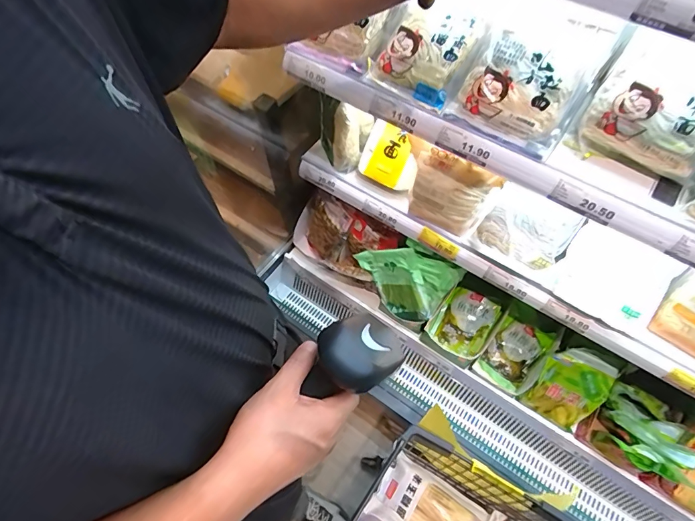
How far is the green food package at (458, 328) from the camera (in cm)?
100.9
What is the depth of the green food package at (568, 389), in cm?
90.8
